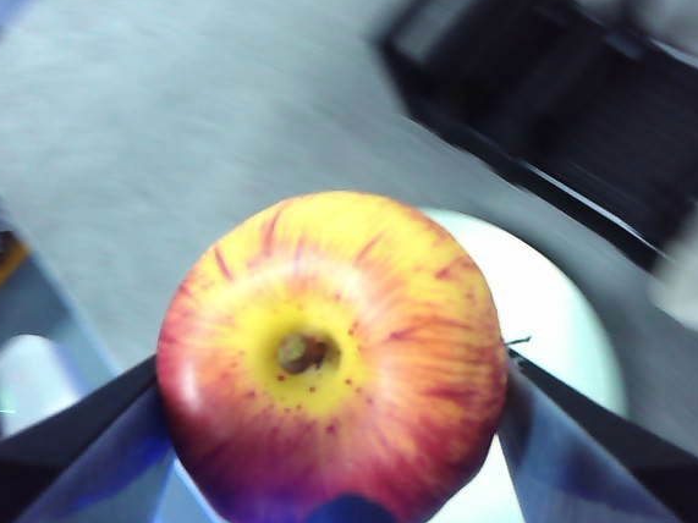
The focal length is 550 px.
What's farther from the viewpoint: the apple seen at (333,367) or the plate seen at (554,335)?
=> Of the apple seen at (333,367) and the plate seen at (554,335), the more remote from the camera is the plate.
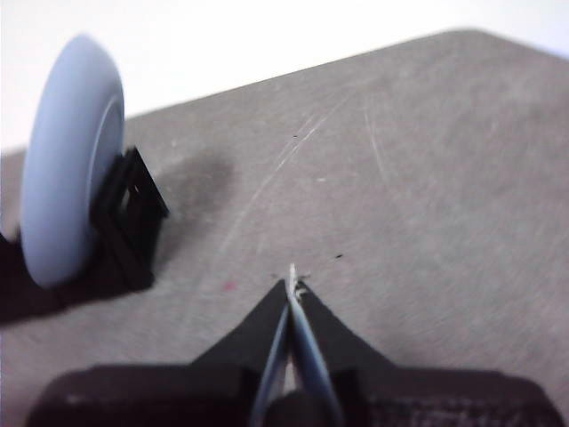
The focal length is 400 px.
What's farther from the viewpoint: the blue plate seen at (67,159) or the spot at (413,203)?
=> Of the blue plate seen at (67,159) and the spot at (413,203), the more remote from the camera is the spot at (413,203).
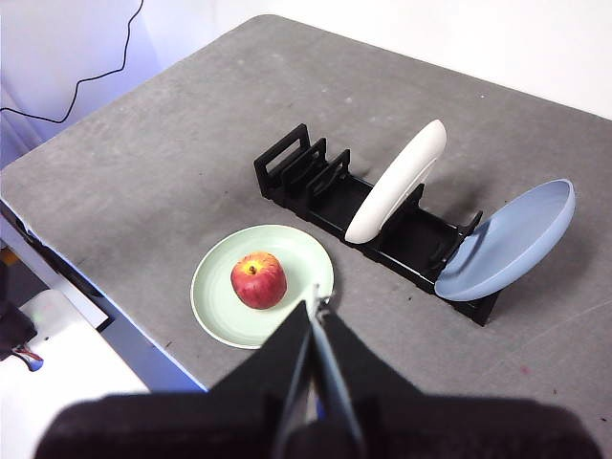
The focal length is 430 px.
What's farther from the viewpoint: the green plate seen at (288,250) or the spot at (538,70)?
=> Of the green plate seen at (288,250) and the spot at (538,70), the more remote from the camera is the spot at (538,70).
